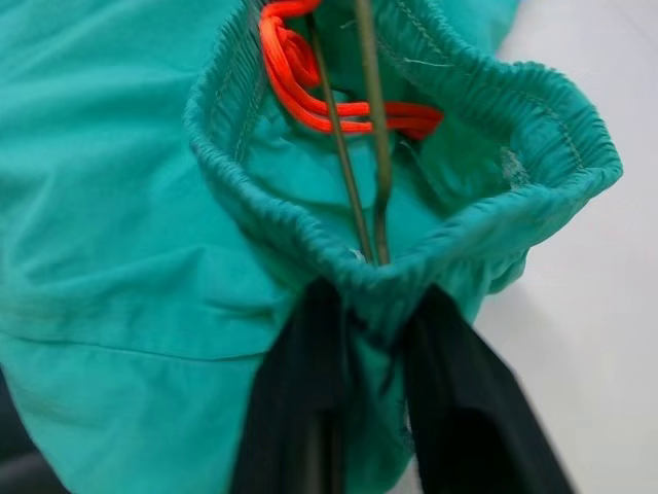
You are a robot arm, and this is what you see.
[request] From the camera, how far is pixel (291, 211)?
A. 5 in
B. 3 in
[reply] B
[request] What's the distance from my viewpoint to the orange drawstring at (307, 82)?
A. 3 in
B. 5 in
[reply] B
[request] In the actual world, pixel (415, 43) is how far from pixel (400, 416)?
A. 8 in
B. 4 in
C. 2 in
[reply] B
